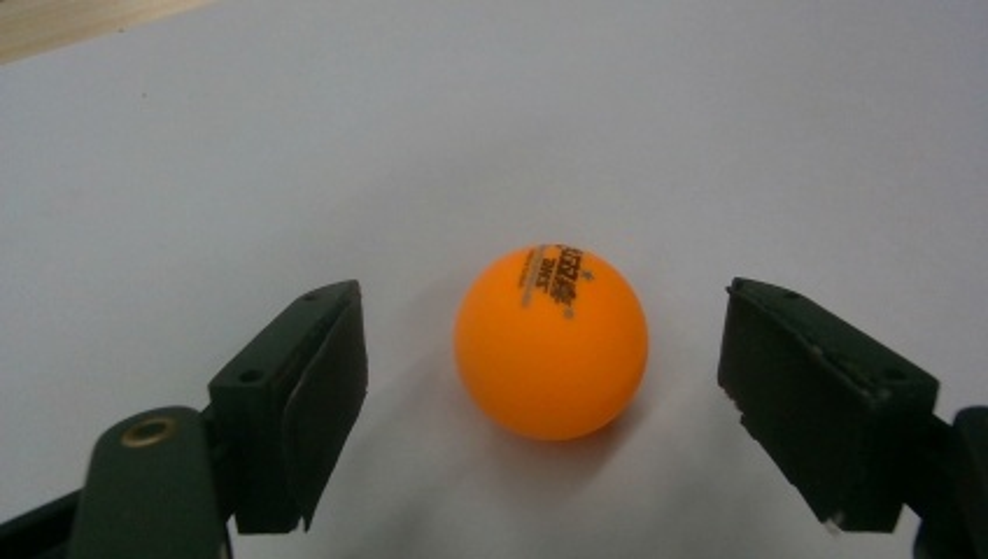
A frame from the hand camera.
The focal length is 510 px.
Does the orange ball measure less than 21 mm from side to side? Answer: No.
What's the range from the camera to the orange ball, in millimetres? Answer: The orange ball sits about 88 mm away.
